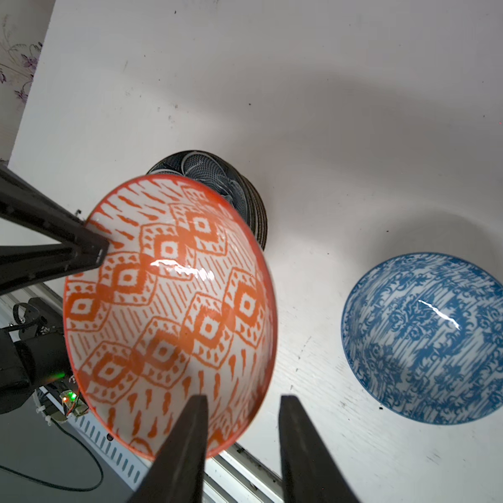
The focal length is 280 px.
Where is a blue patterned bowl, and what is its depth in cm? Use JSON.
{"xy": [434, 336], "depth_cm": 24.3}
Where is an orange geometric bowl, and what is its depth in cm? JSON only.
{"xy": [172, 313], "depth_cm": 16.3}
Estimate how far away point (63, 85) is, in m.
0.44
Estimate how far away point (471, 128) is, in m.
0.25
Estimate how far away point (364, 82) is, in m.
0.28
